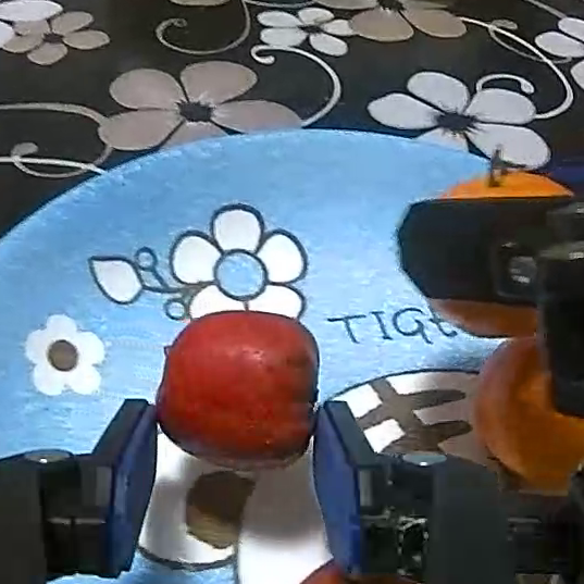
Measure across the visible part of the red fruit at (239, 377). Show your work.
Actual span ≈ 3.0 cm
Opposite edges: (224, 467), (251, 311)
Span in the image = √((251 − 224)² + (467 − 311)²) = 158 px
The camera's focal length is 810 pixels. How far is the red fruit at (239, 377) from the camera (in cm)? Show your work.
Depth = focal length × actual span / span in the image = 810 × 3.0 / 158 = 15.4 cm
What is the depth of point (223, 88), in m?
0.318
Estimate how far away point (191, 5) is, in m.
0.370
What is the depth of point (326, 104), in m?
0.315
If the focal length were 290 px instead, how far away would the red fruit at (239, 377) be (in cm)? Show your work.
Depth = focal length × actual span / span in the image = 290 × 3.0 / 158 = 5.5 cm
